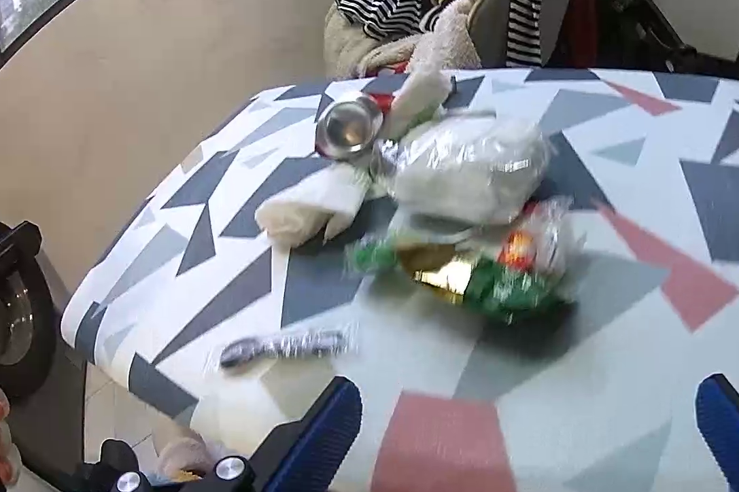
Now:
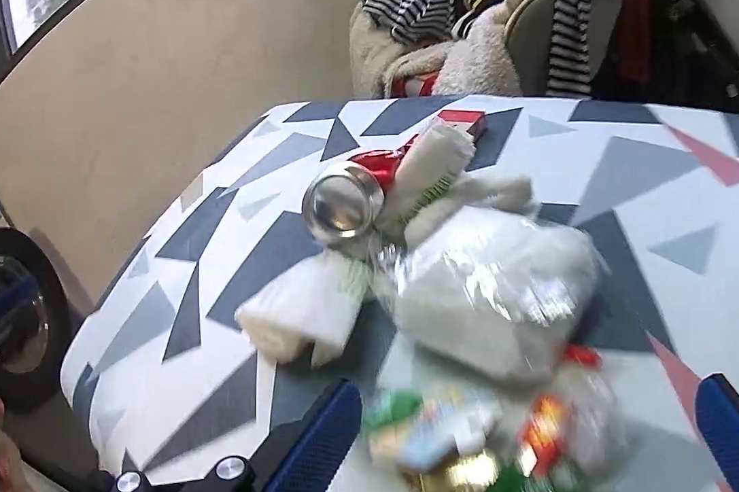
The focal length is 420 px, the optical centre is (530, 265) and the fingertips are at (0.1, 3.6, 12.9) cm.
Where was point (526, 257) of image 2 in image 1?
[495, 136]
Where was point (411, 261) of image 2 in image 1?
[409, 151]
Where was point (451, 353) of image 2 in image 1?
[441, 211]
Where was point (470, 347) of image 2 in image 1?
[456, 197]
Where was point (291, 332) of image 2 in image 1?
[311, 208]
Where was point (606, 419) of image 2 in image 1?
[562, 237]
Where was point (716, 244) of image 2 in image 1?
[644, 148]
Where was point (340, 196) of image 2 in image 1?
[351, 114]
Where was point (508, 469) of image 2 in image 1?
[489, 262]
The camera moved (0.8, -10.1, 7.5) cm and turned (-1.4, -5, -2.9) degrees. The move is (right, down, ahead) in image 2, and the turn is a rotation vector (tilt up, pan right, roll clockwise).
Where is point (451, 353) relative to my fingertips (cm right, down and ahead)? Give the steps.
In image 1: (441, 211)
Lens distortion: small
With the camera's turn undone = (441, 211) rotated by (1.4, 5, 2.9) degrees = (481, 198)
Parallax in y = 198 − 353 = -155 px
Pixels from centre = 198 − 265 = -67 px
Depth = (focal length × move down − pixels from centre × move ahead) ÷ parallax = (420 × (-10.1) − (-67) × 7.5) ÷ (-155) = (-4242 − (-502.5)) ÷ (-155) = -3739.5 ÷ (-155) = 24.1 cm
Right of the camera ≈ -4.6 cm
Down from the camera ≈ 5.2 cm
From the fingertips = (right, down, depth) − fingertips = (-4.6, 5.2, 24.1) − (0.1, 3.6, 12.9) = (-4.7, 1.6, 11.2) cm
Is that point where the fingertips would close? no
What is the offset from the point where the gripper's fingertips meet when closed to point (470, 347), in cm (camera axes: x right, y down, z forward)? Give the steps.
In image 1: (456, 197)
Lens distortion: small
With the camera's turn undone = (456, 197) rotated by (1.4, 5, 2.9) degrees = (497, 185)
Parallax in y = 185 − 347 = -162 px
Pixels from centre = 185 − 265 = -80 px
Depth = (focal length × move down − pixels from centre × move ahead) ÷ parallax = (420 × (-10.1) − (-80) × 7.5) ÷ (-162) = (-4242 − (-600)) ÷ (-162) = -3642 ÷ (-162) = 22.5 cm
Right of the camera = (x − centre x) × depth ÷ focal length = (470 − 530) × 22.5 ÷ 420 = -3.2 cm
Down from the camera = (y − centre y) × depth ÷ focal length = (347 − 265) × 22.5 ÷ 420 = 4.4 cm
From the fingertips = (right, down, depth) − fingertips = (-3.2, 4.4, 22.5) − (0.1, 3.6, 12.9) = (-3.3, 0.8, 9.6) cm
Is that point where the fingertips would close? no
